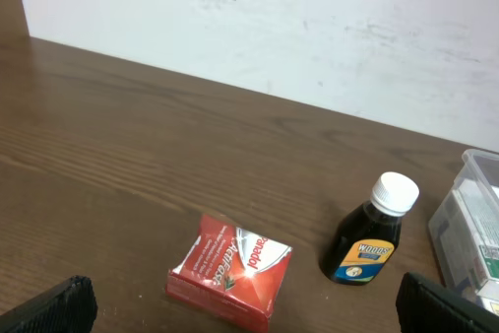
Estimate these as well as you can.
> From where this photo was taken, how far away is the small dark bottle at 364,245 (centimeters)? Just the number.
26.2
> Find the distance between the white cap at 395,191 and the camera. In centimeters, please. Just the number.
23.3
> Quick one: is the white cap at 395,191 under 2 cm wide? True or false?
false
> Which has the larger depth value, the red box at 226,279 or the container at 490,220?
container
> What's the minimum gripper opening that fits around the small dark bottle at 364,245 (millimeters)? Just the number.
45
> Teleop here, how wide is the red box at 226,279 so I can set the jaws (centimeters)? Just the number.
7.5
